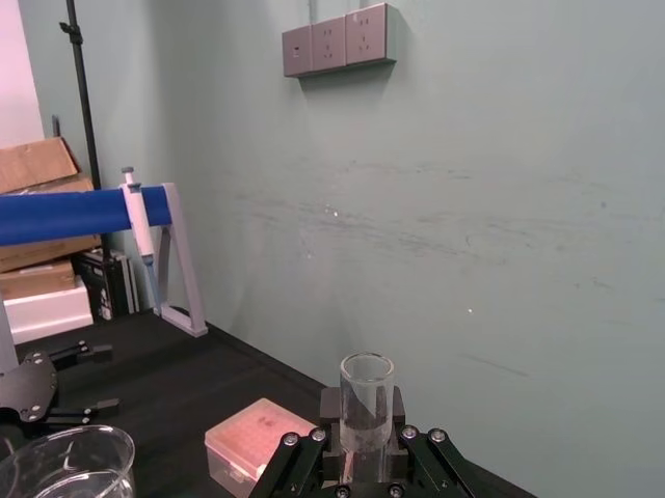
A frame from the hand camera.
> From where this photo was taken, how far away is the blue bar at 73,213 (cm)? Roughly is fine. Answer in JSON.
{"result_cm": 61}
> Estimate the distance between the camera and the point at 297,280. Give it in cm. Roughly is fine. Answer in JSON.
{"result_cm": 103}
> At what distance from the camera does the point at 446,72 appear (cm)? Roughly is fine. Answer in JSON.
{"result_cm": 67}
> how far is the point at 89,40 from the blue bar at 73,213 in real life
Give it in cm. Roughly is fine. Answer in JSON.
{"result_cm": 139}
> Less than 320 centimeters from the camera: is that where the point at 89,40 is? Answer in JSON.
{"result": true}
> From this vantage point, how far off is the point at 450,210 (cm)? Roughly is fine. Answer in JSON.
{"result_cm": 71}
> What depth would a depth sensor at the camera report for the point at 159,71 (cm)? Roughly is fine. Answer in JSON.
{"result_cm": 129}
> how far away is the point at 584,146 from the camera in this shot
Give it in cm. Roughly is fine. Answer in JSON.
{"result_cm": 56}
